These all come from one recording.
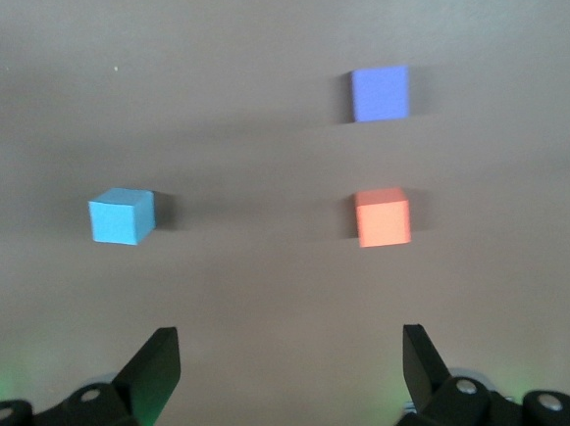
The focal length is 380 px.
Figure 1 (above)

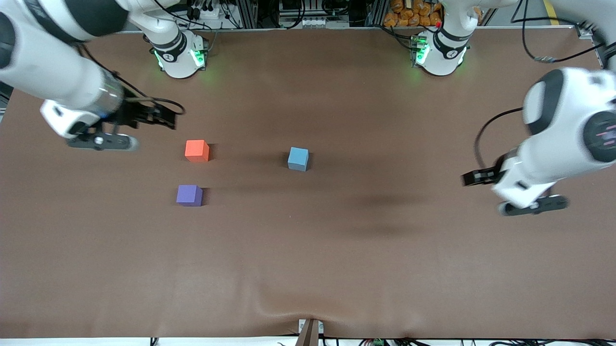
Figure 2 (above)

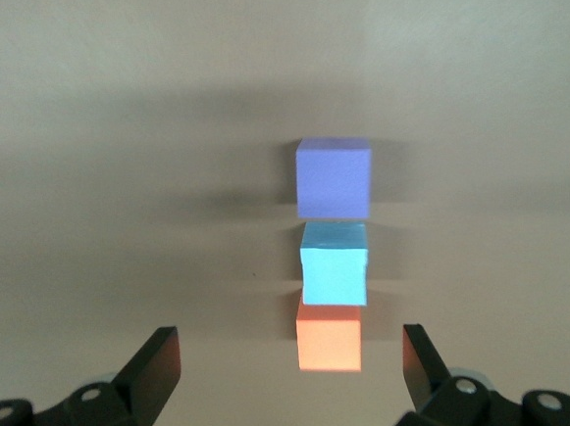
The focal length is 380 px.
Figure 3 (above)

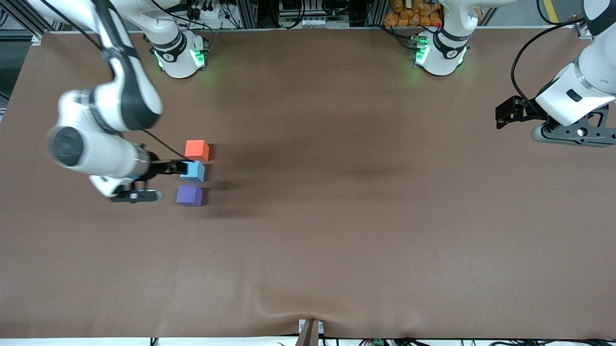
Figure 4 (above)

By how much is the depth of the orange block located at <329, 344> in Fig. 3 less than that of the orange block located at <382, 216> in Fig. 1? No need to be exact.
13 centimetres
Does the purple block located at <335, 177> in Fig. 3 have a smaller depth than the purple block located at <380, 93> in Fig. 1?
yes
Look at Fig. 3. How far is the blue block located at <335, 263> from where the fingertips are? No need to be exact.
roughly 18 centimetres
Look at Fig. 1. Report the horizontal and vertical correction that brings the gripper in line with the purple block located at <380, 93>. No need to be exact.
right: 9 centimetres; up: 14 centimetres
